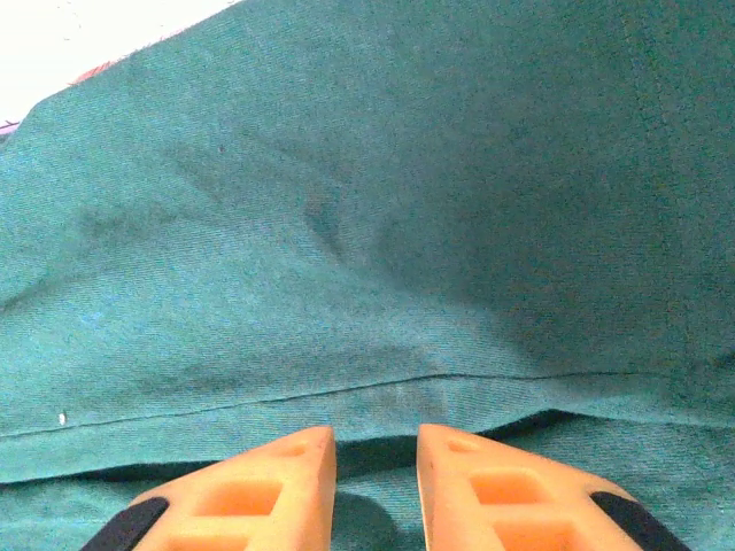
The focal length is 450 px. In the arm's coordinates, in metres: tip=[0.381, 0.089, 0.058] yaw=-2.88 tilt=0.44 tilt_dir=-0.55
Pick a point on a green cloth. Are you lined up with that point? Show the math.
Green cloth: pixel (371, 218)
Spot straight below the gripper: (414, 383)
Gap right in the picture ≈ -0.013 m
Gap up in the picture ≈ 0.047 m
Picture right, in the arm's axes = (cos(yaw), sin(yaw)) = (cos(-2.88), sin(-2.88)) = (-0.966, -0.259)
Picture up, in the arm's axes = (-sin(yaw), cos(yaw)) = (0.259, -0.966)
Move = gap right · picture right + gap up · picture up = -0.013 · (-0.966, -0.259) + 0.047 · (0.259, -0.966) = (0.025, -0.042) m
New position = tip + move = (0.381, 0.089) + (0.025, -0.042) = (0.406, 0.047) m
Distance to move = √(0.025² + (-0.042)²) = 0.049 m
Lined up (within 0.02 m)? 0.049 ≥ 0.02, so no
